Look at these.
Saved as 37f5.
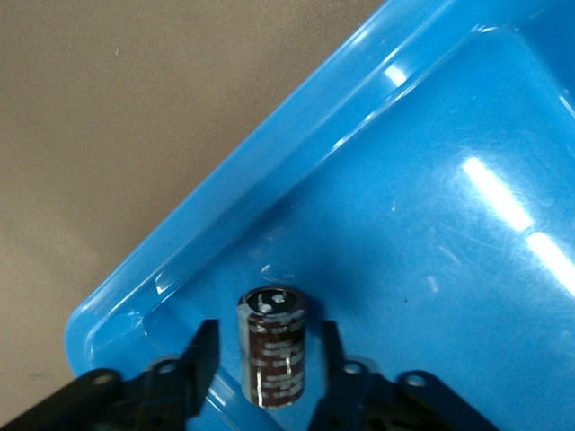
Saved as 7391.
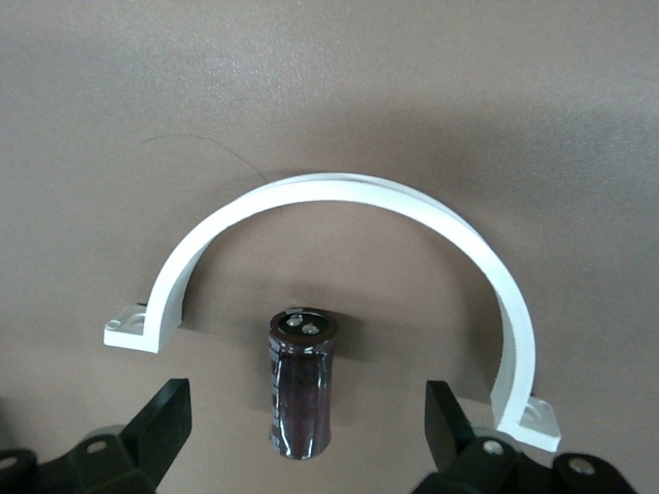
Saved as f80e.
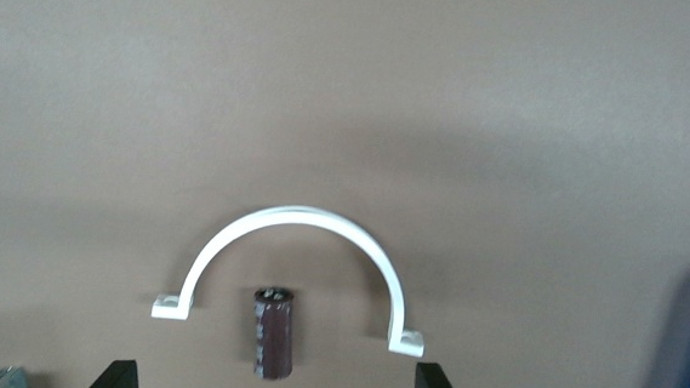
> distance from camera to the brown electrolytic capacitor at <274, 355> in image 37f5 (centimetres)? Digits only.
14.6
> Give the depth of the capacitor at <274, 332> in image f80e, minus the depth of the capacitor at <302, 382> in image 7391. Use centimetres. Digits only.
17.1
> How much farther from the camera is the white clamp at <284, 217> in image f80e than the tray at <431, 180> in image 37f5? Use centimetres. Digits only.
18.4
